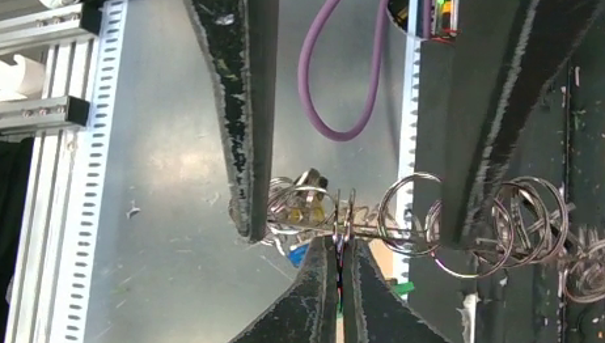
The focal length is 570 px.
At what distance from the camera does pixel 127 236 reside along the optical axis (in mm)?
596

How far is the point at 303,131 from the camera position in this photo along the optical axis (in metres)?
0.509

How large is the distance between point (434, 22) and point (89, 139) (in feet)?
1.316

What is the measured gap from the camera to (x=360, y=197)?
18.52 inches

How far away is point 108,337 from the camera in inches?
23.08

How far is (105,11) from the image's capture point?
2.208ft

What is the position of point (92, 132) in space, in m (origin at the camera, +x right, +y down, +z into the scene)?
(-0.232, -0.043, 0.649)

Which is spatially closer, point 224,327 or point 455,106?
point 455,106

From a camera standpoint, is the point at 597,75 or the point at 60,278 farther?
the point at 60,278

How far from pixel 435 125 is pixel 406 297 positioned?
0.455 ft

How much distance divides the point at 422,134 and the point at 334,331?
378 millimetres

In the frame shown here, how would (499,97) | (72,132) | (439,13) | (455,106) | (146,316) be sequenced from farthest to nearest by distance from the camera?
(72,132), (146,316), (439,13), (455,106), (499,97)

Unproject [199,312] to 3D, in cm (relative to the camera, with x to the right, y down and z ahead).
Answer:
(-9.5, 13.2, 53.4)

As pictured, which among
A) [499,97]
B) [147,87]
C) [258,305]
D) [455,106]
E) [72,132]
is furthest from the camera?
[72,132]

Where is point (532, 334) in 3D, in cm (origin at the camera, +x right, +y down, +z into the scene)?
(16.3, 11.5, 38.4)

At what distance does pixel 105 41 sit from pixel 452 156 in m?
0.618

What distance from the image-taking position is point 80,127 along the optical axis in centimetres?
65.5

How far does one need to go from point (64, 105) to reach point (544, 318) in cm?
53.0

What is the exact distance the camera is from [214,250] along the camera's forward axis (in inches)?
21.19

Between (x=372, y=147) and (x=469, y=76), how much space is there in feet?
1.189

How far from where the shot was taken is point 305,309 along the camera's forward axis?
0.095 m

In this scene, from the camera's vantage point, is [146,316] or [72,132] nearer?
[146,316]

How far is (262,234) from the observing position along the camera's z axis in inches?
4.71
